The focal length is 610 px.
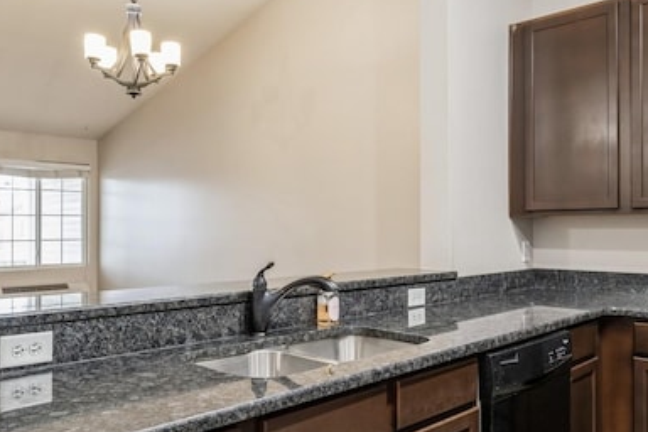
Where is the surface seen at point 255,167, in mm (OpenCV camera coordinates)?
(-552, -382, 5011)

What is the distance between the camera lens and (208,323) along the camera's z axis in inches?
73.2

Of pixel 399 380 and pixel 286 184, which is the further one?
pixel 286 184

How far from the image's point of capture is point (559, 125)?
3.06 meters

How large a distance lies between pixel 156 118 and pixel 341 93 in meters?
2.77

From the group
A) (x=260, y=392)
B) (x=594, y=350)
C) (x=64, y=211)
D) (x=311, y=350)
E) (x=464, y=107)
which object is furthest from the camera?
(x=64, y=211)

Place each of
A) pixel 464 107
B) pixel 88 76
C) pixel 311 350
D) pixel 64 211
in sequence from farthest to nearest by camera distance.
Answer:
pixel 64 211 → pixel 88 76 → pixel 464 107 → pixel 311 350

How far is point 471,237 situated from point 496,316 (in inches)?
27.4

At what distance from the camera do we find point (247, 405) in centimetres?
120

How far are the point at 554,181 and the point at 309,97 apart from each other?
2.05 meters

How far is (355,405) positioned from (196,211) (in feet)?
14.4

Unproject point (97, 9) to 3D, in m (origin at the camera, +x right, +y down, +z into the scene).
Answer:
(-1.77, -1.60, 4.92)

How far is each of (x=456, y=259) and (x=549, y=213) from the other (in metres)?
0.62

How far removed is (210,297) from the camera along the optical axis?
1.85 metres

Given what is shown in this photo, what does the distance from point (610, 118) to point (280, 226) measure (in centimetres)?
257

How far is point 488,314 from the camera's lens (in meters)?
2.41

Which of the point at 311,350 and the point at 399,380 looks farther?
the point at 311,350

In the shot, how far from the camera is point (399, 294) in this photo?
2536mm

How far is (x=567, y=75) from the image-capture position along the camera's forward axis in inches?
119

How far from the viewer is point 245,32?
5203 mm

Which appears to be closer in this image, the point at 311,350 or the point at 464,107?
the point at 311,350

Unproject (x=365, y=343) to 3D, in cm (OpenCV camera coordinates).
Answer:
(15, 45, 213)

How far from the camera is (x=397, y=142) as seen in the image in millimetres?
3941
